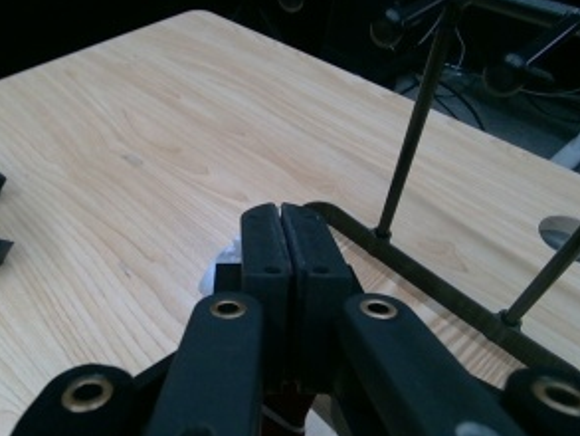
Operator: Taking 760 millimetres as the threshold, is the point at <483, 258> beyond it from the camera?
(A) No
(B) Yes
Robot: A
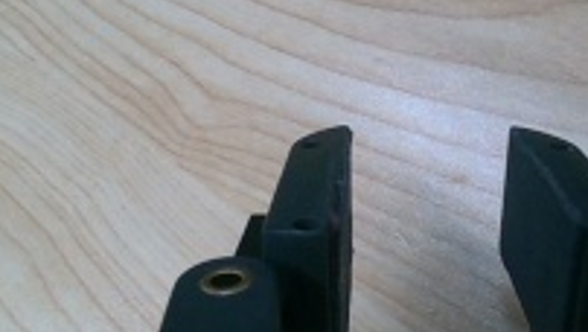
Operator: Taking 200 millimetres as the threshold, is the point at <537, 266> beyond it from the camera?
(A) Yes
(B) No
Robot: B
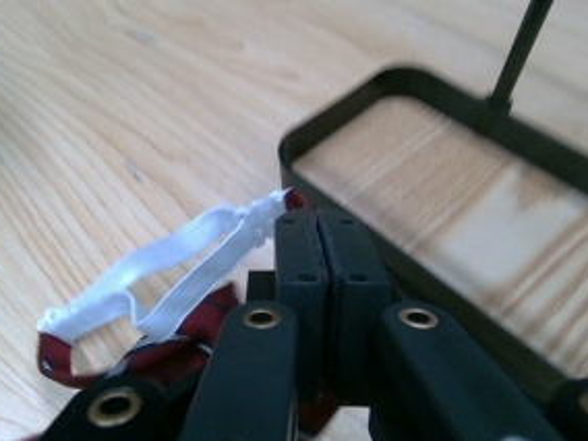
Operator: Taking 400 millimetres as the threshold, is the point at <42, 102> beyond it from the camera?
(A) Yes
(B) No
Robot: B
